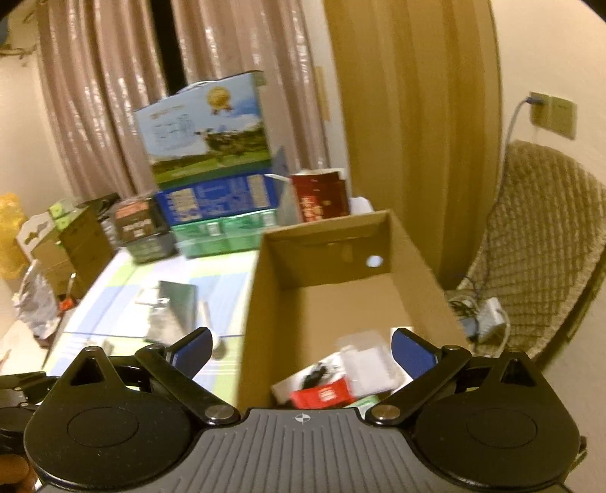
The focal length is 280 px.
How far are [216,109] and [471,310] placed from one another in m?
0.81

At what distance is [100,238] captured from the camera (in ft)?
4.05

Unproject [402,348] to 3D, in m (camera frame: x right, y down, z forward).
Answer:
(0.043, 0.036, 0.112)

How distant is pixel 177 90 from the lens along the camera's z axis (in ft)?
4.06

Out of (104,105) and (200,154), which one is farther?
(104,105)

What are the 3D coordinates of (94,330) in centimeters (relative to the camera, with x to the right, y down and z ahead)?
(-46.7, 15.2, 50.9)

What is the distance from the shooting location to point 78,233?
1063 millimetres

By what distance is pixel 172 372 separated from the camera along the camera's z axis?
72 mm

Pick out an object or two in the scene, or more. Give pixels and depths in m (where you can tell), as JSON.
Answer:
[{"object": "clear plastic case", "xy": [369, 364]}, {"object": "silver foil pouch", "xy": [165, 324], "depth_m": 0.431}, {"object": "quilted chair", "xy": [538, 243], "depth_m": 0.500}, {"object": "black cable", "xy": [316, 374]}, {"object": "charger", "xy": [488, 315], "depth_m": 0.589}, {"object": "brown cardboard box", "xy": [257, 303], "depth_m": 0.348}]

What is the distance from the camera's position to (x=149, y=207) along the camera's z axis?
0.61 meters

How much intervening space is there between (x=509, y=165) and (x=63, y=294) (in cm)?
180.5

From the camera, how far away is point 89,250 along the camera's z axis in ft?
3.72

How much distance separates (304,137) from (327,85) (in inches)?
22.59

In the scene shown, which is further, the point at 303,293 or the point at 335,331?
the point at 303,293

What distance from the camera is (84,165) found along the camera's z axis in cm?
137.8

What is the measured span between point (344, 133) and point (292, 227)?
38.3cm

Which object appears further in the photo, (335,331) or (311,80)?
(311,80)

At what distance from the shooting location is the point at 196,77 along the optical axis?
3.924 feet
